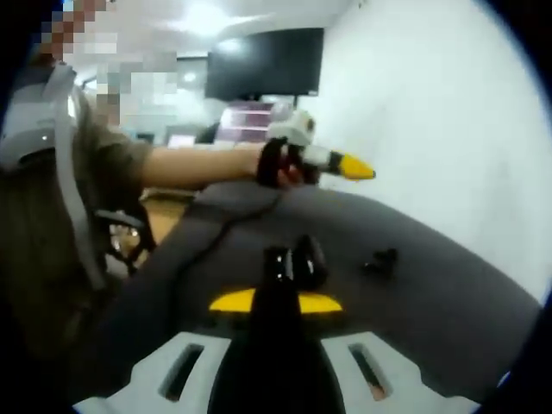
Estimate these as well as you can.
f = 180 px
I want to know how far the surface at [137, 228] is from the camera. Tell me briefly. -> Roughly 470 mm from the viewpoint.
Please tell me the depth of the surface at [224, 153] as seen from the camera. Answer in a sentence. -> It's 298 mm away.
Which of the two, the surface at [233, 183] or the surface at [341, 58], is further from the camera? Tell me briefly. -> Farther: the surface at [341, 58]
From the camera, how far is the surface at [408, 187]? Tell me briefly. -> 580 mm.
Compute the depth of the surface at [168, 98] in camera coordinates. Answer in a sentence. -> The surface at [168, 98] sits about 2134 mm away.
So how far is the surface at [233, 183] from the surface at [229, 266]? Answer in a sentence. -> It comes to 432 mm.
